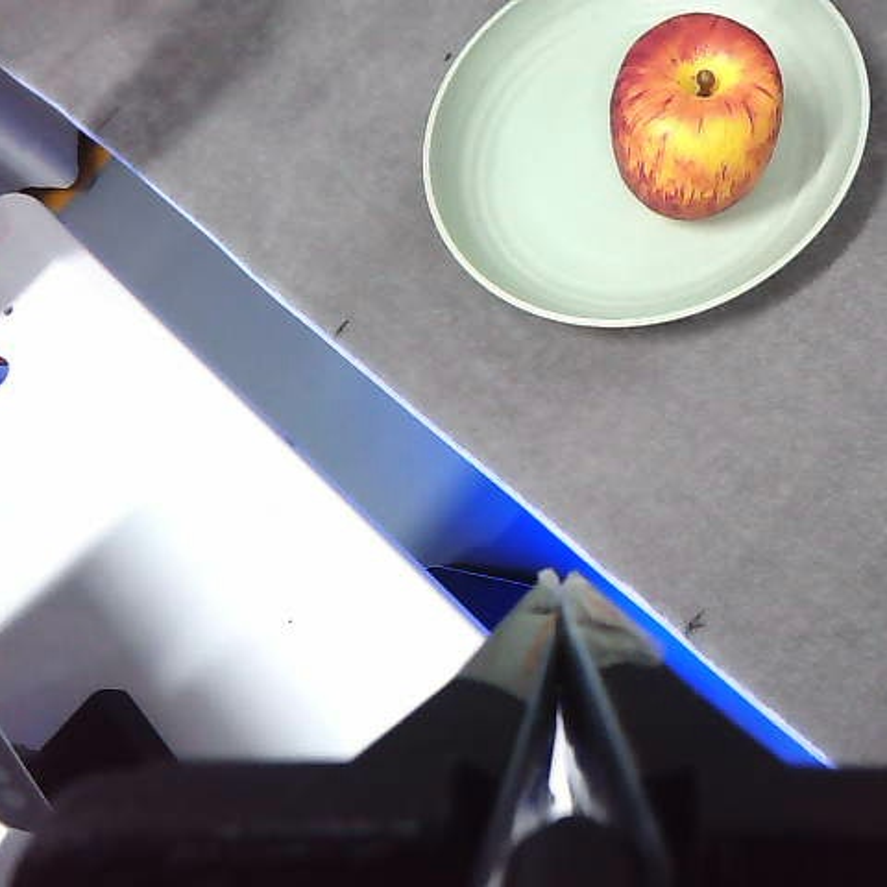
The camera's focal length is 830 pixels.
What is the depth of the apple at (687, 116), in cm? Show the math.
Real size ≈ 6.7 cm
Edges: (610, 116), (780, 116)
Size in the image = 780 − 610 = 170 px
Depth = focal length × real size ÷ size in the image = 830 × 6.7 ÷ 170 = 32.7 cm
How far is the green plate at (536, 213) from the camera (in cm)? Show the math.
Real size ≈ 20.0 cm
Edges: (424, 163), (858, 163)
Size in the image = 858 − 424 = 434 px
Depth = focal length × real size ÷ size in the image = 830 × 20.0 ÷ 434 = 38.2 cm
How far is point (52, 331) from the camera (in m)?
0.448
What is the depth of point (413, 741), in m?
0.082
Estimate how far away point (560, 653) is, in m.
0.113
